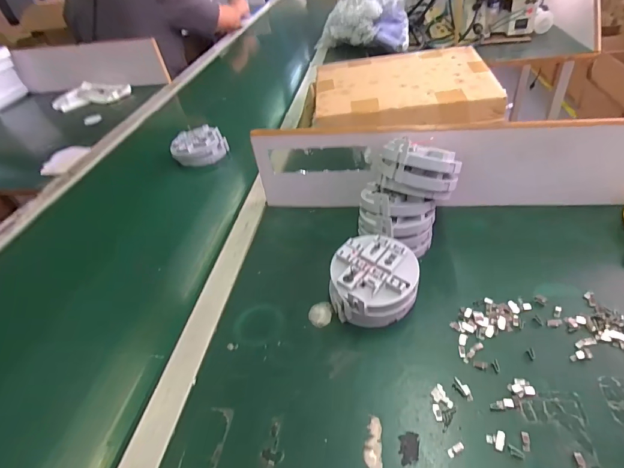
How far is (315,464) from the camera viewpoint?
322 millimetres

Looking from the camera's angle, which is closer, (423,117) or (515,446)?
(515,446)

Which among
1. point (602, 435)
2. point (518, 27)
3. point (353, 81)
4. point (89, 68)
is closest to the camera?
point (602, 435)

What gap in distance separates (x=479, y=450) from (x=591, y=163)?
421 millimetres

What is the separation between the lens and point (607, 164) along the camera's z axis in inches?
18.84

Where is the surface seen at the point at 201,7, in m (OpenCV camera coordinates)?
(-0.458, -0.957, 1.573)

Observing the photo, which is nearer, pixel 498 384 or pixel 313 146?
pixel 498 384

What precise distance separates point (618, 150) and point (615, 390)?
32.9cm

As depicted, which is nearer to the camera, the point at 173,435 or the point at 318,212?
the point at 173,435

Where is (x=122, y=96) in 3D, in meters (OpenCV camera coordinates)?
(-0.590, -0.432, 1.194)

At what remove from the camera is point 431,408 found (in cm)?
34.3

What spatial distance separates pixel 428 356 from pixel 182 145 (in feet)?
2.109

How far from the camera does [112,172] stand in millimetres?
943

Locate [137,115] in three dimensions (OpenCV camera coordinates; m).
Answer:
(-0.470, -0.322, 1.026)

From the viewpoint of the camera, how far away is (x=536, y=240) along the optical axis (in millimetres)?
483

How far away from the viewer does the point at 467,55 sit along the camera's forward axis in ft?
2.556

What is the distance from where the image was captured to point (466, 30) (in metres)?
1.118

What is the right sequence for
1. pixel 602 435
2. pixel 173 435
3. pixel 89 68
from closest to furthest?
1. pixel 602 435
2. pixel 173 435
3. pixel 89 68

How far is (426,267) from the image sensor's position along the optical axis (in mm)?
479

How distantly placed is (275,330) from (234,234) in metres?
0.195

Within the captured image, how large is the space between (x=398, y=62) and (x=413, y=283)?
2.030 feet

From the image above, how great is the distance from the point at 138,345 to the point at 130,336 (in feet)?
0.093

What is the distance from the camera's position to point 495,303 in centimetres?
41.8
